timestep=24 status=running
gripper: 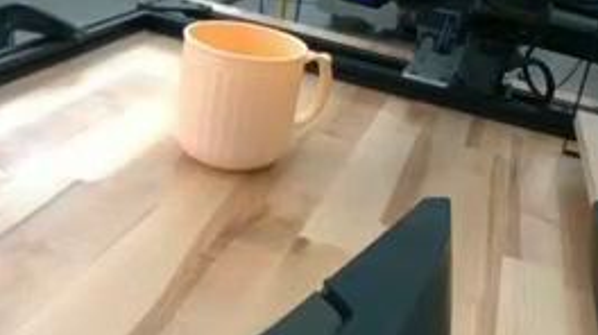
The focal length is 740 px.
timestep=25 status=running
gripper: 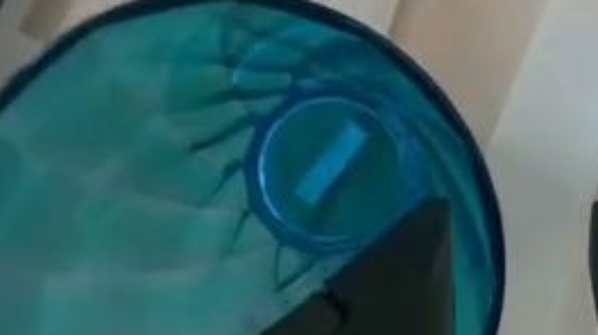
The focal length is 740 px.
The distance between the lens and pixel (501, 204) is 27 cm.
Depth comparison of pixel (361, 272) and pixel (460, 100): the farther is pixel (460, 100).
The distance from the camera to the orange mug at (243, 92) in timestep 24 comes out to 43 cm.
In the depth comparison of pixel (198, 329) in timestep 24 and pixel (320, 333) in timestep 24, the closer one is pixel (320, 333) in timestep 24.
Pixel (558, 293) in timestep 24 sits 37 cm from the camera.
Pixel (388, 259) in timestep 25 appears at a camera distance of 8 cm.
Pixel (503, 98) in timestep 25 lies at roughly 26 cm from the camera.
